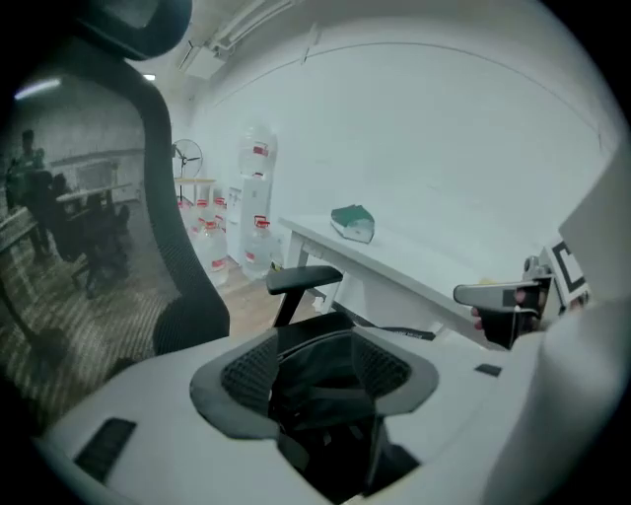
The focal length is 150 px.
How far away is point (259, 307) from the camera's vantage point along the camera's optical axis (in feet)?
4.001

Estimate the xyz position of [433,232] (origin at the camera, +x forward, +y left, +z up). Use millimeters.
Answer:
(757, -704, 128)

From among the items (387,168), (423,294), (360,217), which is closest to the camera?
(423,294)

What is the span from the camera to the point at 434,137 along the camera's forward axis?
0.602m

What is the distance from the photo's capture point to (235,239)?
1.485 metres

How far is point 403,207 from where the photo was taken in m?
0.825

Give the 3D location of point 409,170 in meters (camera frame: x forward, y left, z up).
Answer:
(0.747, -0.566, 0.505)

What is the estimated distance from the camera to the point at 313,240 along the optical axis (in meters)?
0.432

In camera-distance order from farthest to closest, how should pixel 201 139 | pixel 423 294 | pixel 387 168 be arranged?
pixel 201 139
pixel 387 168
pixel 423 294

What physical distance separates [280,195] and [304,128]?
650 mm

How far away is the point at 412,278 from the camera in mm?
282

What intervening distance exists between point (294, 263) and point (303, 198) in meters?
0.899

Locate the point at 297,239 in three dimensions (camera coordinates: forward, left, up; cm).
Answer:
(47.2, 6.0, 4.6)

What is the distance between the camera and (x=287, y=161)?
48.87 inches

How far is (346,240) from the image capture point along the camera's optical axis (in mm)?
403

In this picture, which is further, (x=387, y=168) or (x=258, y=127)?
(x=258, y=127)

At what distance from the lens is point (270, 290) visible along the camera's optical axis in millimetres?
390

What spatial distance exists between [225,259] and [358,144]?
1409 millimetres

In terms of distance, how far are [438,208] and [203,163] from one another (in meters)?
4.049

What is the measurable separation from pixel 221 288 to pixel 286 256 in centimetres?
72.6

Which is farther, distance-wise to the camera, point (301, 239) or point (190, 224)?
point (190, 224)

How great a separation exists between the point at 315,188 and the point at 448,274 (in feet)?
3.483

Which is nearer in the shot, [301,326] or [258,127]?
[301,326]
